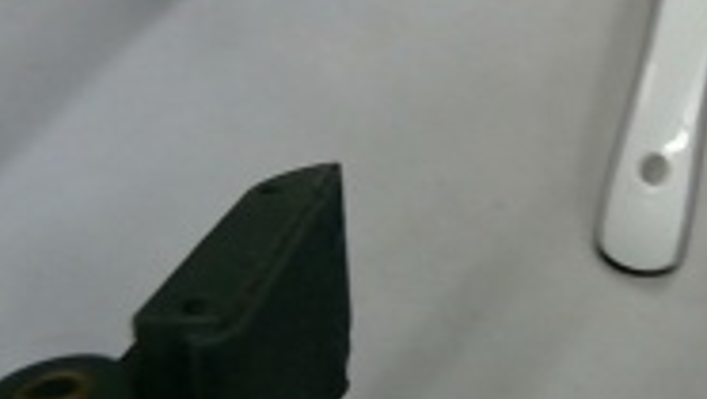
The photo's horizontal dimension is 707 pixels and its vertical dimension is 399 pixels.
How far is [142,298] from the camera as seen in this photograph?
0.551ft

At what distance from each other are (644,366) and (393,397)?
4.9 centimetres

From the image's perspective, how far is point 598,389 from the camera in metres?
0.157

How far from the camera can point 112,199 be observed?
6.77 inches

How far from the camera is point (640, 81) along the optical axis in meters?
0.166

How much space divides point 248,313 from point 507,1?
0.121m

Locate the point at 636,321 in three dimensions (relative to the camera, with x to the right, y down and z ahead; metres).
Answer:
(0.056, 0.025, 0.159)

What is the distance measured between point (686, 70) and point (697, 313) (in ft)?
0.168

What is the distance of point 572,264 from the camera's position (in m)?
0.162

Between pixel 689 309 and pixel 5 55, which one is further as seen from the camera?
pixel 5 55

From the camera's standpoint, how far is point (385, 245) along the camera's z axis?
16.6 centimetres

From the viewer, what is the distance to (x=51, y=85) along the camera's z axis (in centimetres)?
17.8

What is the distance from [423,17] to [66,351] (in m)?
0.094

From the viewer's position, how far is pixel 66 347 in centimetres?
16.7

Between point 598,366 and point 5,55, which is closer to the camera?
point 598,366

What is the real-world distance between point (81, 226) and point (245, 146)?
0.110 feet

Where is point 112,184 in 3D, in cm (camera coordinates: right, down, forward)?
(-4.5, -0.3, 17.3)

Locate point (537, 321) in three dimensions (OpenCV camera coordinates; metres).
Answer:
(0.036, 0.024, 0.160)

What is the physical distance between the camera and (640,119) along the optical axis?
164 mm
